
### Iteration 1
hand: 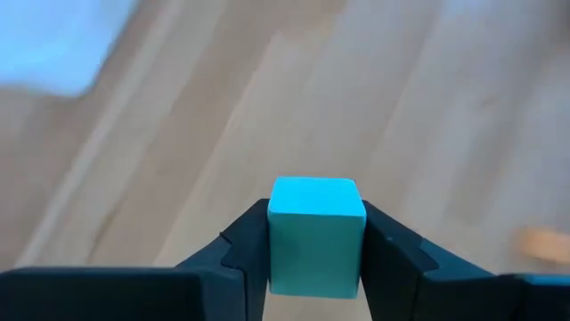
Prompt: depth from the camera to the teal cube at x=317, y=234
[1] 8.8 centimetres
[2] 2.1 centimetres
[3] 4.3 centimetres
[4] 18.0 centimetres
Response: 1


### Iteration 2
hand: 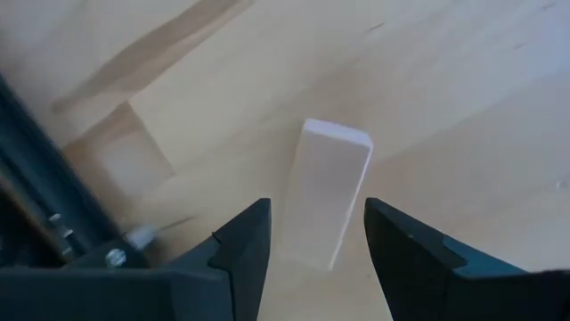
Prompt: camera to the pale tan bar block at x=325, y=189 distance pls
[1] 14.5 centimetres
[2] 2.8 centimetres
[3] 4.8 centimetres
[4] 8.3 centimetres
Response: 1

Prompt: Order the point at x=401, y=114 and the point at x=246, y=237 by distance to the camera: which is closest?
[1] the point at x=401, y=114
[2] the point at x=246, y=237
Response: 2

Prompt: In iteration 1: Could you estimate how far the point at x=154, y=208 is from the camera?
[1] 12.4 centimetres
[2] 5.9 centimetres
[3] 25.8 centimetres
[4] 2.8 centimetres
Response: 3

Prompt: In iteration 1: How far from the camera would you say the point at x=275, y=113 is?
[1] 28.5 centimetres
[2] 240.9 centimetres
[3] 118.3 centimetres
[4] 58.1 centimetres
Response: 1


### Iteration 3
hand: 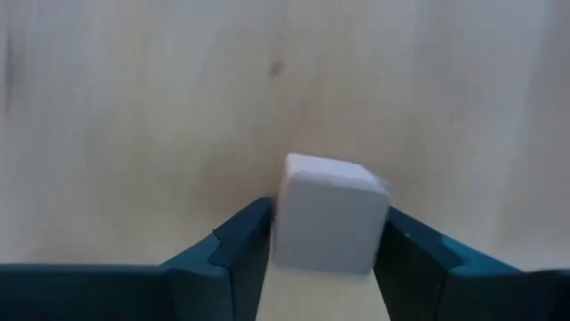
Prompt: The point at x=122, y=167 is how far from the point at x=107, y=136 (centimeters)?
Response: 1.2 centimetres


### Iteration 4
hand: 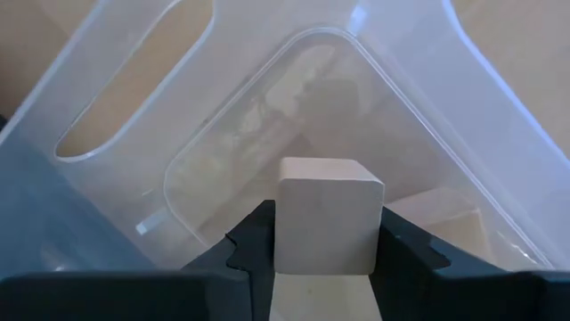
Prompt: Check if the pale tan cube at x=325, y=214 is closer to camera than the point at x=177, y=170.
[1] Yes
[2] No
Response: 1

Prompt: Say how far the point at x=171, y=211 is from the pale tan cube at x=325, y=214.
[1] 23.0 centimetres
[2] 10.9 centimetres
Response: 2


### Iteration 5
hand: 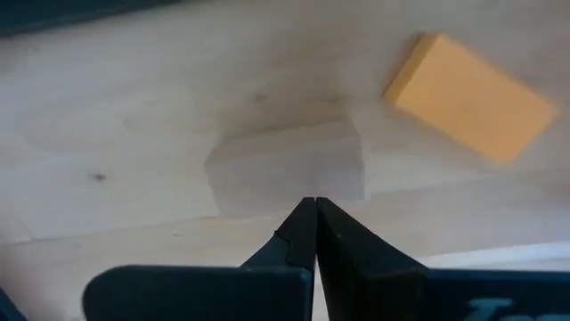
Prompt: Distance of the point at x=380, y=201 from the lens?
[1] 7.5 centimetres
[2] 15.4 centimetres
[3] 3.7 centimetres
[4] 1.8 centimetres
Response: 2

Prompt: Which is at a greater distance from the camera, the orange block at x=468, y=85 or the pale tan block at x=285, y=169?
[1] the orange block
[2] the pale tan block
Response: 2

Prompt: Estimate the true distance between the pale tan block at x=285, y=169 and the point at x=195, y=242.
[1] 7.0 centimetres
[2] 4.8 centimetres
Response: 1

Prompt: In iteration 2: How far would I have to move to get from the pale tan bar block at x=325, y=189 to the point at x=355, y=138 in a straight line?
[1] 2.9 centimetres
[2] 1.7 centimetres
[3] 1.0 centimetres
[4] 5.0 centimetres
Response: 1

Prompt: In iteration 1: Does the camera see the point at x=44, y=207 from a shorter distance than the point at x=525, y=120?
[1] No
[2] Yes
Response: 2

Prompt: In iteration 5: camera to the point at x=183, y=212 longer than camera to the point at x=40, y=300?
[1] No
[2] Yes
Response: 1

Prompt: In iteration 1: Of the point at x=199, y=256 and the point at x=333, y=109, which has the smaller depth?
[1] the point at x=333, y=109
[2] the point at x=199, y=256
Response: 2

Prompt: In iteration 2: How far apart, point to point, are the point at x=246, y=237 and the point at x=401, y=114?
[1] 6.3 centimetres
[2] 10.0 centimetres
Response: 2

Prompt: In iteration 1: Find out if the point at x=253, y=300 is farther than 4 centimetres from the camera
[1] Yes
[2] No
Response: 1

